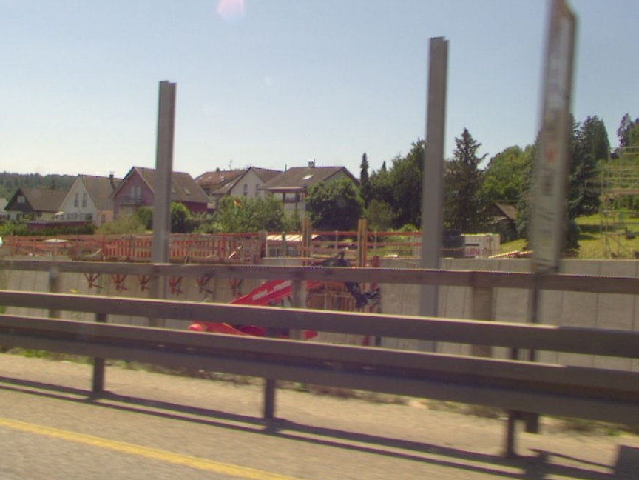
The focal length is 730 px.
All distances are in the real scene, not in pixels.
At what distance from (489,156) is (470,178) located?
240 centimetres

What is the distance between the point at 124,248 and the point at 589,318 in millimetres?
24712

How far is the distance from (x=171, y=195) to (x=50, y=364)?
15.9 ft

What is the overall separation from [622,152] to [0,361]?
35658mm

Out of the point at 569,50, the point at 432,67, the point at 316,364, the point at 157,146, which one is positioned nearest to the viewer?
the point at 569,50

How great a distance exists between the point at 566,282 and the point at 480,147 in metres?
53.7

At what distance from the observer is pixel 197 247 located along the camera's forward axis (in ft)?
117

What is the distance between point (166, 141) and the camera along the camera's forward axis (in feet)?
41.3

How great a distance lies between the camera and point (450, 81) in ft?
34.0

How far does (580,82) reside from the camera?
593cm

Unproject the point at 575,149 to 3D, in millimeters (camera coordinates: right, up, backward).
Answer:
(2040, 704, -5950)

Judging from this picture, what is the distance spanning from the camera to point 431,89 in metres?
10.2

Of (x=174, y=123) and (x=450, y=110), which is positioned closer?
(x=450, y=110)

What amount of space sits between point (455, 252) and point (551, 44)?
91.4ft

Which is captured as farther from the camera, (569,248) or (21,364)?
(21,364)

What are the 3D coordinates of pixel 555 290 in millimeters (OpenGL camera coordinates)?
(2119, -427, -6694)

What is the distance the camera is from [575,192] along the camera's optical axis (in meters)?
5.93

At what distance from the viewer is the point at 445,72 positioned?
10.2m

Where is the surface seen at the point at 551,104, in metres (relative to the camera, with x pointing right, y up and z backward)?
(1.50, 0.85, -4.81)

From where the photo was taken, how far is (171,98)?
1266 centimetres

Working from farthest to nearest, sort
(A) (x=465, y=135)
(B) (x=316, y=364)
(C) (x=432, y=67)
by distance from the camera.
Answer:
(A) (x=465, y=135) > (B) (x=316, y=364) > (C) (x=432, y=67)

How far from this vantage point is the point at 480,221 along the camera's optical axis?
58031 millimetres

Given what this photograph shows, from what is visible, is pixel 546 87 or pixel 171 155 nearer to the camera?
pixel 546 87
